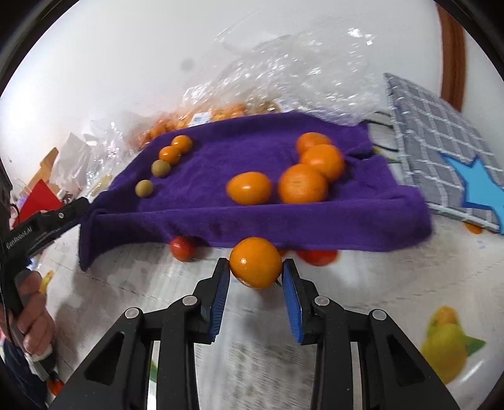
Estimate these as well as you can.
**How wide must the gripper open to fit around the orange near (254, 259)?
Options: 3.2 cm | 1.5 cm**
3.2 cm

**how far between the orange near (254, 259) and the purple towel near (368, 212)
Options: 8.4 cm | 4.7 cm**
8.4 cm

